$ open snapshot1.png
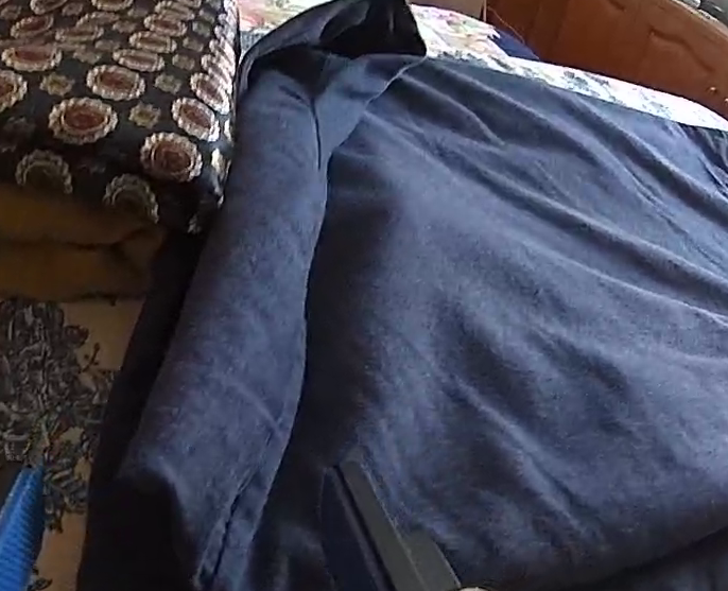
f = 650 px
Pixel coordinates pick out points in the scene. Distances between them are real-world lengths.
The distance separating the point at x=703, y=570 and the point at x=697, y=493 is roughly 2 cm.
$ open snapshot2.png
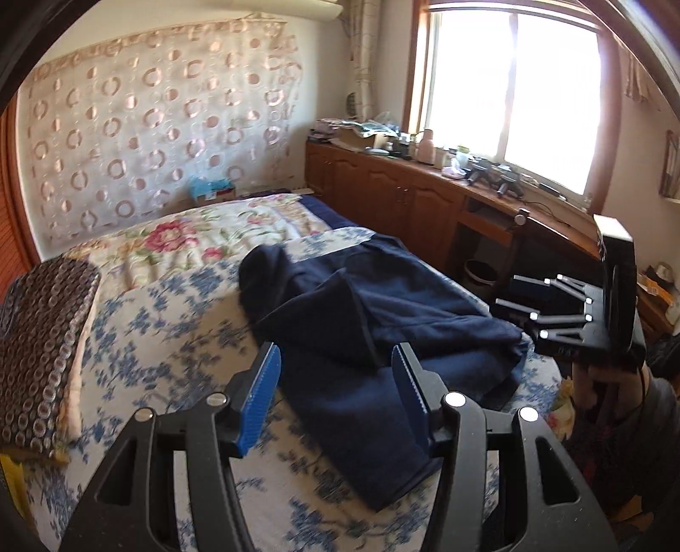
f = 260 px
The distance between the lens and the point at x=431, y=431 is 7 cm.
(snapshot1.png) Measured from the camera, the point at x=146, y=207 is 15 cm away.
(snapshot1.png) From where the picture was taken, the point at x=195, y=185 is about 15 cm away.
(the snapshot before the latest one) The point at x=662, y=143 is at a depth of 41 cm.
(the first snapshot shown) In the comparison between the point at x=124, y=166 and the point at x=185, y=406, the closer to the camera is the point at x=185, y=406.
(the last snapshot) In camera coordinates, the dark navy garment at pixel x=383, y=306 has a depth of 32 cm.
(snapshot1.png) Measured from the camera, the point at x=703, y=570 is 16 cm away.
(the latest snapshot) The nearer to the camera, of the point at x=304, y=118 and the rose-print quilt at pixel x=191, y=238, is the rose-print quilt at pixel x=191, y=238.
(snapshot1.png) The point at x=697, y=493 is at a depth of 18 cm.
